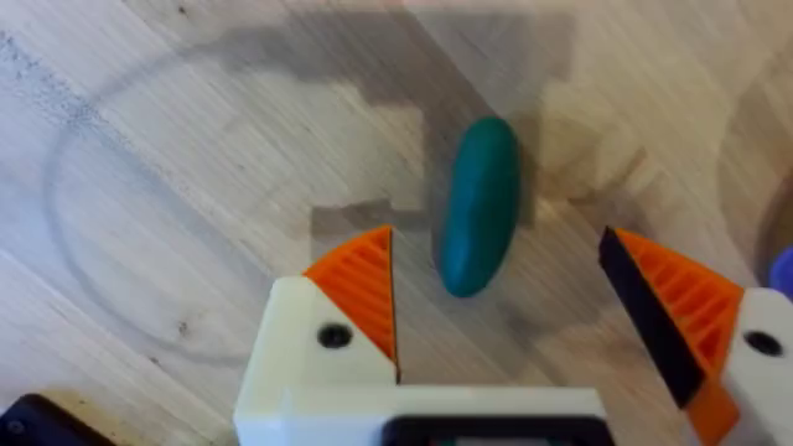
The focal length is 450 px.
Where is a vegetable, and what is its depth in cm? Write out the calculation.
Pixel: (482, 205)
Edge pixels: (461, 296), (501, 118)
Size in pixels = √((501 - 461)² + (296 - 118)²) = 182 px
Real size ≈ 8.7 cm
Distance from the camera = focal length · real size / size in pixels = 450 · 8.7 / 182 = 21.5 cm
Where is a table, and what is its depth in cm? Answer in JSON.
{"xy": [187, 186], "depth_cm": 22.5}
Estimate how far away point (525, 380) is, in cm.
26.7
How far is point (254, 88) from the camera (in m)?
0.21
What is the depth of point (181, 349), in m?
0.25
